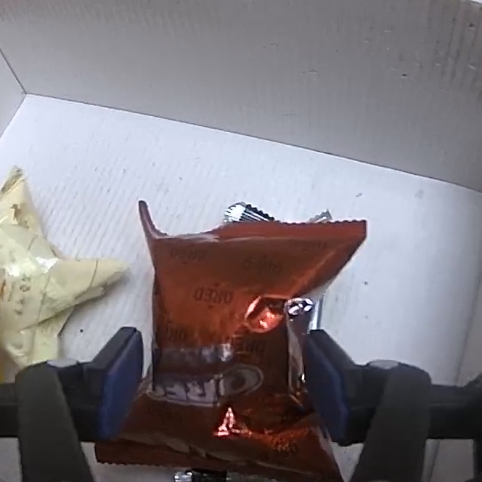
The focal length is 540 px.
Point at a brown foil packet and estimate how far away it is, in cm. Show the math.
Position in the image: (237, 324)
Edges: (219, 473), (242, 221)
Size in the image = √((242 - 219)² + (473 - 221)²) = 253 px
Real size ≈ 7.2 cm
Distance from the camera = focal length × real size / size in the image = 540 × 7.2 / 253 = 15.4 cm
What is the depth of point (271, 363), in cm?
13.7
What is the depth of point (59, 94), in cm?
30.4
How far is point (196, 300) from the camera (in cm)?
14.4
